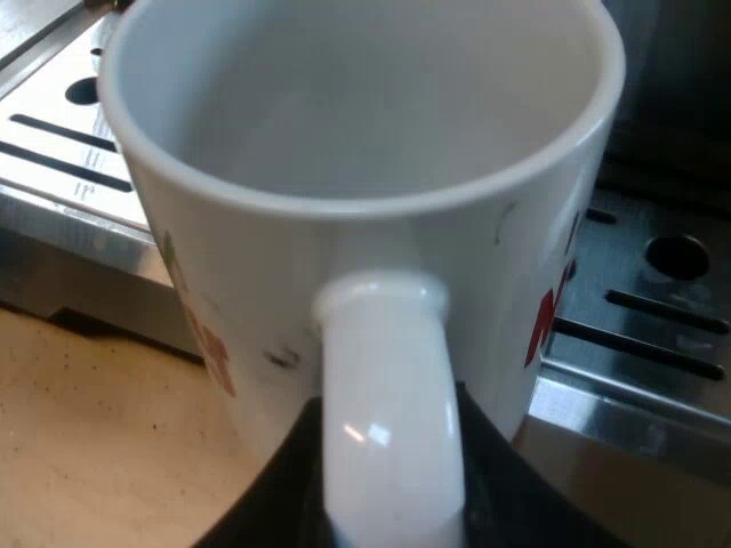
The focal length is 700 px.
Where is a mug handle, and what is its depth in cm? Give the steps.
Pixel: (388, 388)
Edge pixels: (323, 413), (457, 407)
Apparent size = √((457 - 323)² + (413 - 407)²) = 134 px
Physical size ≈ 1.7 cm
Distance from the camera = focal length · physical size / apparent size = 700 · 1.7 / 134 = 8.9 cm
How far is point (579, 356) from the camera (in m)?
0.198
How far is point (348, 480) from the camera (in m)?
0.079
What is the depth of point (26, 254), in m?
0.244
